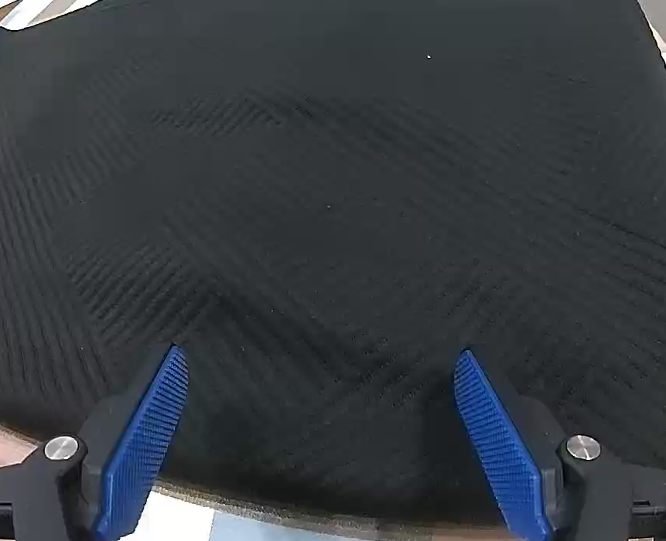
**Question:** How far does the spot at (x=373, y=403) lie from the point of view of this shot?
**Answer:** 12.5 centimeters

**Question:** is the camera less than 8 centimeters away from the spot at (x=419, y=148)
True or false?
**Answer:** False

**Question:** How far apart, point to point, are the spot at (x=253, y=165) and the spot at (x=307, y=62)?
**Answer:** 6.9 centimeters

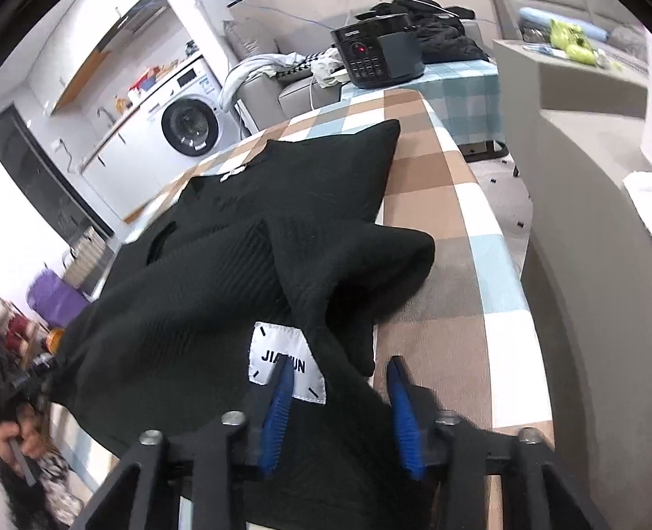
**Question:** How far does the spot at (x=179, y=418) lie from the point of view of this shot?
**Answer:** 15.7 centimeters

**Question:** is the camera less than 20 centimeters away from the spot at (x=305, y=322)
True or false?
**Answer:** True

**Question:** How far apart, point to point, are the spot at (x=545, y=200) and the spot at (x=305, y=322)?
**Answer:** 25.5 centimeters

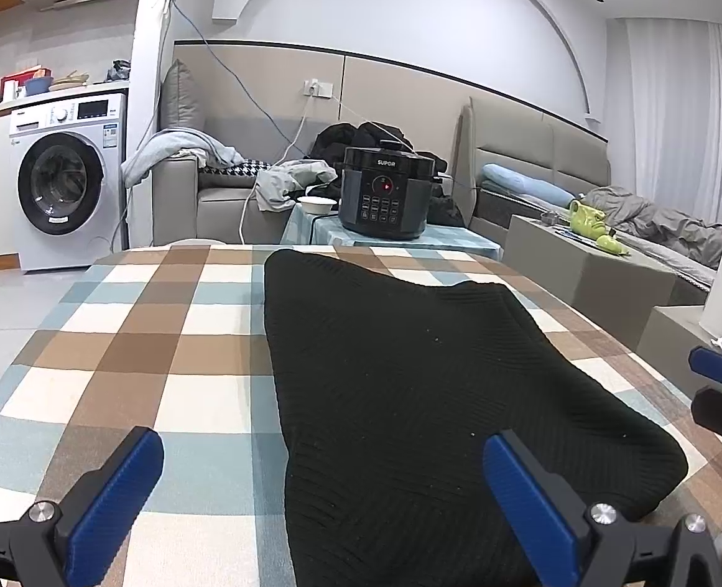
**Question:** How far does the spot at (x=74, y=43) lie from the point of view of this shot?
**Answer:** 148.3 centimeters

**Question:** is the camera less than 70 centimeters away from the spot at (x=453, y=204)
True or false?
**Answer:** False

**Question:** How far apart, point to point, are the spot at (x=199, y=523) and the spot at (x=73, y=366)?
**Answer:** 18.4 centimeters

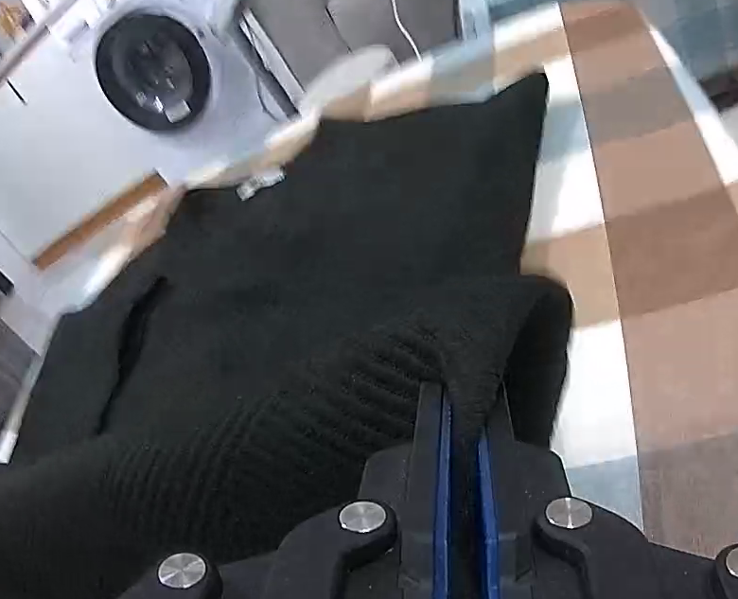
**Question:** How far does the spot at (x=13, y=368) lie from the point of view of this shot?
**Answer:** 149.2 centimeters

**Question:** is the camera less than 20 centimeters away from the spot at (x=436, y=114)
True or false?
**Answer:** False

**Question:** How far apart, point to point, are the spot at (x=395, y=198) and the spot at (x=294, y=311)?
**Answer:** 9.4 centimeters

